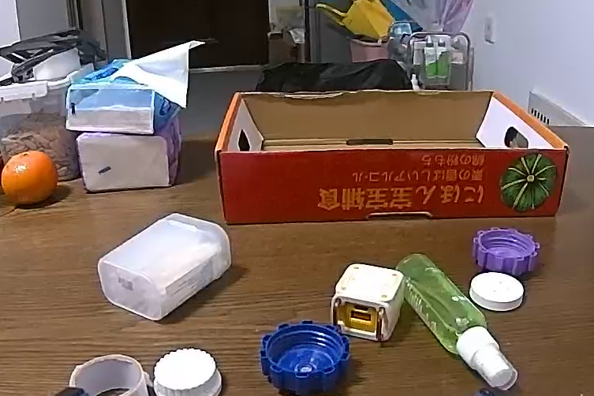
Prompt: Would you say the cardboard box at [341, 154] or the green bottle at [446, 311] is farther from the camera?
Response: Between the cardboard box at [341, 154] and the green bottle at [446, 311], the greater distance from the camera belongs to the cardboard box.

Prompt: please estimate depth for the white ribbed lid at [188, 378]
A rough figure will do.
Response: The z-distance from the camera to the white ribbed lid at [188, 378] is 339 millimeters.

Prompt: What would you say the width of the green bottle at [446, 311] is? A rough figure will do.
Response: To grasp the green bottle at [446, 311], the gripper must open about 33 millimeters.

